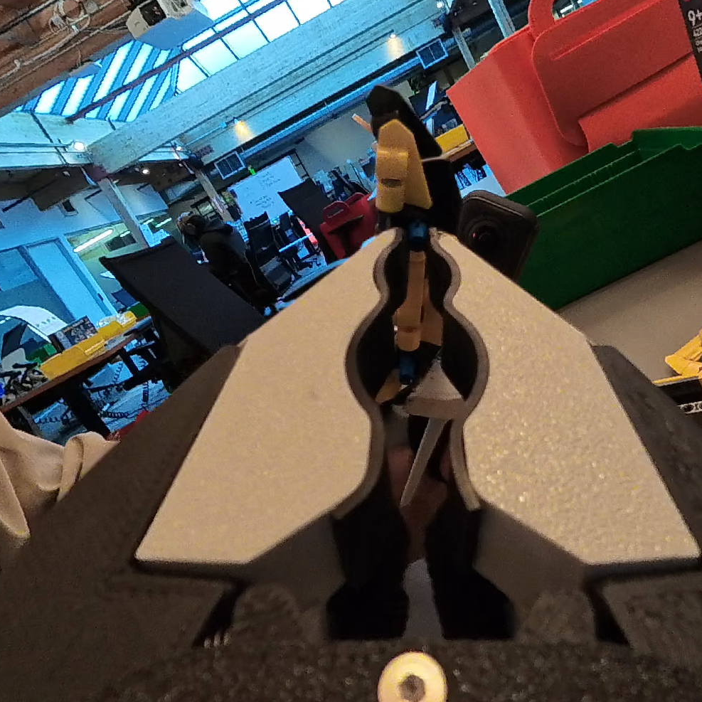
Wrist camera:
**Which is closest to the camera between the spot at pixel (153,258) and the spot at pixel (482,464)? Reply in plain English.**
The spot at pixel (482,464) is in front.

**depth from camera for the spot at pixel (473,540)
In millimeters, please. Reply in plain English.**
73 mm, roughly.

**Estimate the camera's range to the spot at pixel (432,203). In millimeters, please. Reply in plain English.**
Roughly 146 mm.

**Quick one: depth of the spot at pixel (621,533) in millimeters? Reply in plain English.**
65 mm or so.

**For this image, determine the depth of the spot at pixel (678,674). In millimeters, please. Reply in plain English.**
The depth is 50 mm.

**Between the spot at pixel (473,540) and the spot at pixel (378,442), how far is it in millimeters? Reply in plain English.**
Somewhere around 17 mm.

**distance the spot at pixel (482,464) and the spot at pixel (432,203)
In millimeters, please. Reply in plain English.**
Around 90 mm, point to point.

